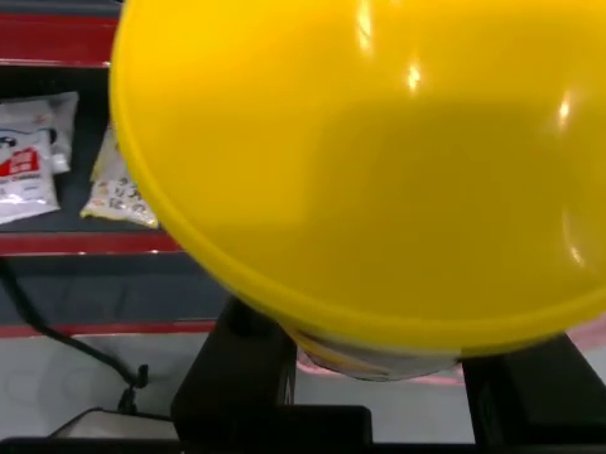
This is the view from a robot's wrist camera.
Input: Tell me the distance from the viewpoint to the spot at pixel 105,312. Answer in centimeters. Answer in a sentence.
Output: Along the camera's viewing axis, the spot at pixel 105,312 is 108.6 cm out.
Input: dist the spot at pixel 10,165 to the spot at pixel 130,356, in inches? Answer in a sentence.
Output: The actual distance between the spot at pixel 10,165 and the spot at pixel 130,356 is close to 22.1 in.
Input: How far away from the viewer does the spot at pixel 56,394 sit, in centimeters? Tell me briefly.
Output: The spot at pixel 56,394 sits 107.7 cm from the camera.
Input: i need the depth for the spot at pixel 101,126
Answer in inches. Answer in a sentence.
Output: The distance between the lens and the spot at pixel 101,126 is 32.6 in.
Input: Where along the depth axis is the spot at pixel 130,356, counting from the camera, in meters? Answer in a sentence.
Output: Looking through the camera, the spot at pixel 130,356 is about 1.106 m away.
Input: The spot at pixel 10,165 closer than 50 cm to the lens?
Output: No
